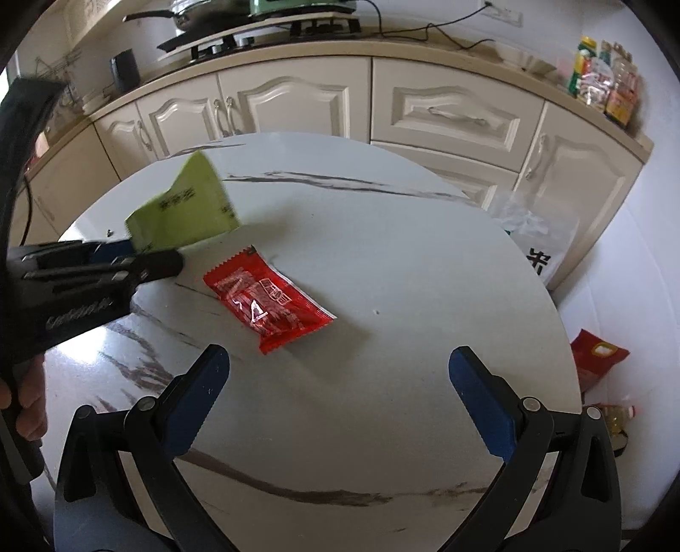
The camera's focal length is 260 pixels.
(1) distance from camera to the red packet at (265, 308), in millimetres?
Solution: 133 millimetres.
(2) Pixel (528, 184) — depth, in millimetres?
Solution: 519 millimetres.
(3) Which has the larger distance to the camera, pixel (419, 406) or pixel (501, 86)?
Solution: Pixel (501, 86).
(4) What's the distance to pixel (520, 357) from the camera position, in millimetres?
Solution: 113 millimetres.
